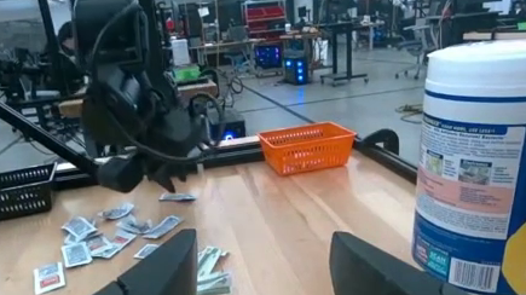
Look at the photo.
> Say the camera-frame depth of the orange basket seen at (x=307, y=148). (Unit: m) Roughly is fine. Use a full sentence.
Seen from the camera, the orange basket seen at (x=307, y=148) lies at a depth of 0.68 meters.
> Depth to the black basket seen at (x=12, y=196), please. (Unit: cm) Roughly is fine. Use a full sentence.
From the lens, the black basket seen at (x=12, y=196) is about 63 centimeters away.
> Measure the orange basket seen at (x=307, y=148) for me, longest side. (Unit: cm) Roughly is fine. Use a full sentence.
In real life, the orange basket seen at (x=307, y=148) is about 16 centimeters long.
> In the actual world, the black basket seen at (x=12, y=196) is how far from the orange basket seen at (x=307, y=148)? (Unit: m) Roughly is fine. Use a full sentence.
A string stretched from the black basket seen at (x=12, y=196) to the orange basket seen at (x=307, y=148) would measure 0.49 meters.
